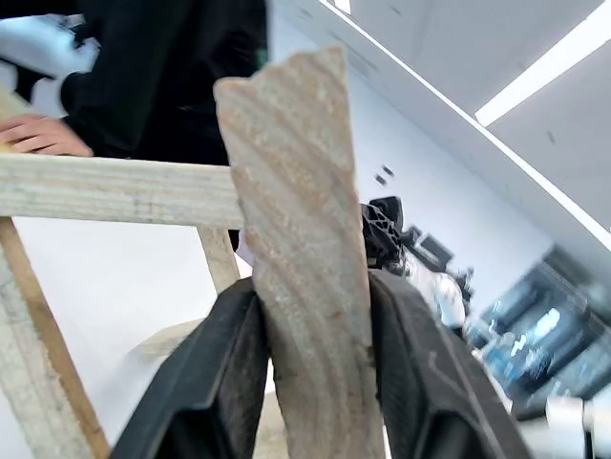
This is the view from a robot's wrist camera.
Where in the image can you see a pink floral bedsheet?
I can't see the pink floral bedsheet here.
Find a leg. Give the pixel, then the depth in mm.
(37,354), 99 millimetres
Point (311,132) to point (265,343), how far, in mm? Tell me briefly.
The Euclidean distance from point (311,132) to point (265,343) measures 56 millimetres.
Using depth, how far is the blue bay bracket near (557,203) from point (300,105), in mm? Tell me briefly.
I don't see any blue bay bracket in this image.
